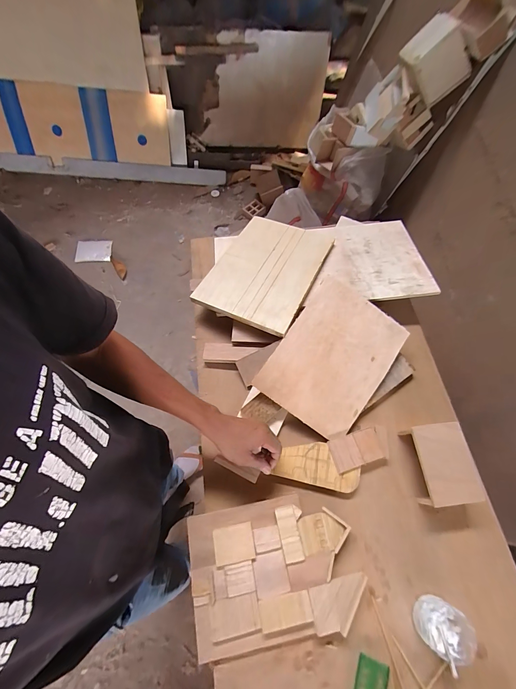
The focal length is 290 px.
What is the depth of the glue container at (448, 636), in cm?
44.5
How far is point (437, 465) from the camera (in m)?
0.501
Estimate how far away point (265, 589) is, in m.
0.460
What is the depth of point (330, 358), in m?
0.589
